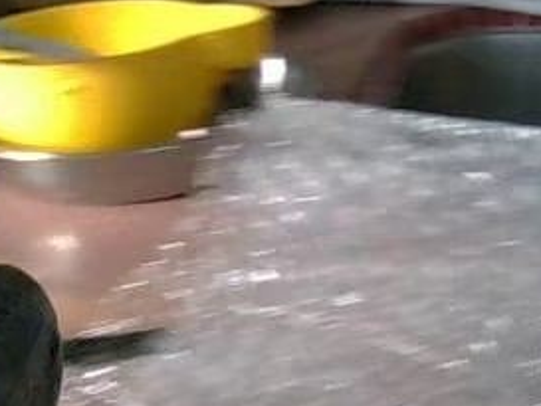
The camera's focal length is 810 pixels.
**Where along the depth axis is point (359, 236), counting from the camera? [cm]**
22.4 cm.

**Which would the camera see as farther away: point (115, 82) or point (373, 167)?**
Point (115, 82).

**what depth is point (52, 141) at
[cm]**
30.7 cm.

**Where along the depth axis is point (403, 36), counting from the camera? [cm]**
54.2 cm.

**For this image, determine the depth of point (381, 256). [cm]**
21.5 cm.

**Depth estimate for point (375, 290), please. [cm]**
20.3 cm.

